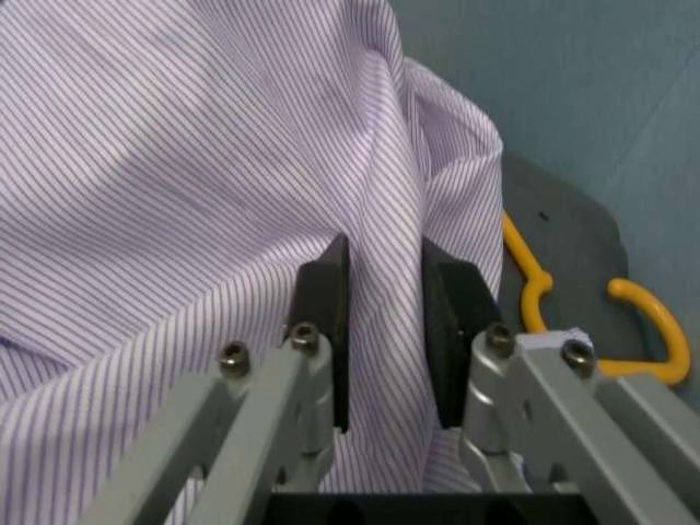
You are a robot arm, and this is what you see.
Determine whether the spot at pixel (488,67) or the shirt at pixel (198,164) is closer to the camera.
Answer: shirt at pixel (198,164)
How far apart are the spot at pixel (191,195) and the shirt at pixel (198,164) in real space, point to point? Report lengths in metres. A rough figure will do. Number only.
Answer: 0.01
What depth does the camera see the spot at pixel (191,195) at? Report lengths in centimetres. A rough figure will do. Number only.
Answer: 15
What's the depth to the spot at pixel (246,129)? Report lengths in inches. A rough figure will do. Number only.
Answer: 6
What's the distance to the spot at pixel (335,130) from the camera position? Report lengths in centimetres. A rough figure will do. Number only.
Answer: 17
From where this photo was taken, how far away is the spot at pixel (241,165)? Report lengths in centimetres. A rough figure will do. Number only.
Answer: 15
